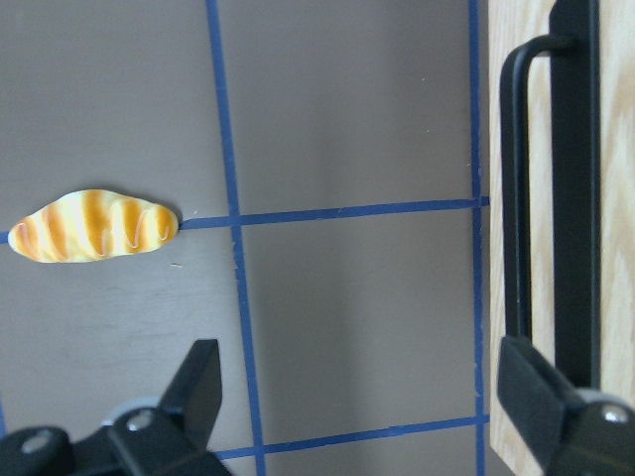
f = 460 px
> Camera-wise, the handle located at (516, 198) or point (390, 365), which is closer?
The handle located at (516, 198)
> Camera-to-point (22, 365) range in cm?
43.2 cm
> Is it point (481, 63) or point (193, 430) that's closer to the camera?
Point (193, 430)
